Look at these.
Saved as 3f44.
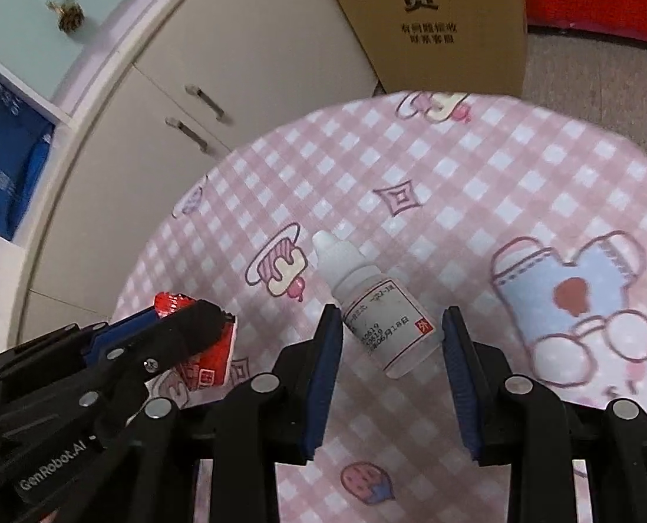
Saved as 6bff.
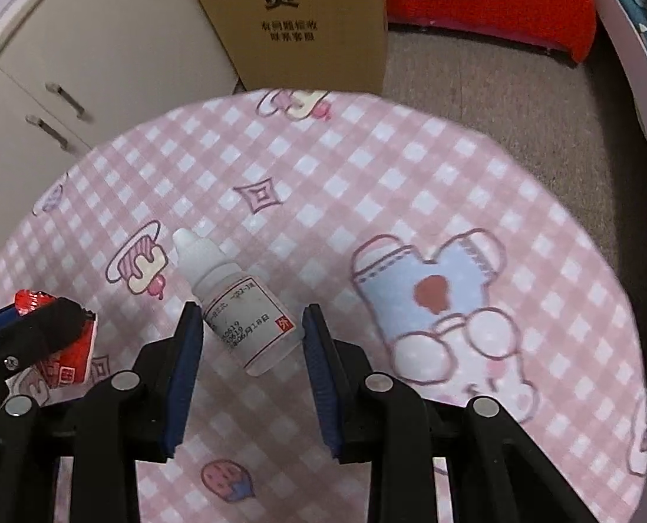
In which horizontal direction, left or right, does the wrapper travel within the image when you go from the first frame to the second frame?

left

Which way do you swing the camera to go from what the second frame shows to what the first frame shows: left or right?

left

